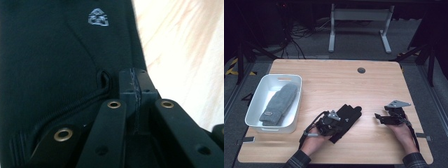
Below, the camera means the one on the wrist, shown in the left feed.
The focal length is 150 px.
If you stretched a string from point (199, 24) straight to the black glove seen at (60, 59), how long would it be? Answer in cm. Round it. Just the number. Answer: 15
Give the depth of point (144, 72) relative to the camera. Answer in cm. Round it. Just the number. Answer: 10
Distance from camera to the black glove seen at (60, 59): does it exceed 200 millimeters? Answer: no
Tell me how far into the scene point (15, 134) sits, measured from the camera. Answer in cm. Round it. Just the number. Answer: 9
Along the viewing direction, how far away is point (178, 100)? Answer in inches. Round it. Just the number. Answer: 5
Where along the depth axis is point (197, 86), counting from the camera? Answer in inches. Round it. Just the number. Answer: 5
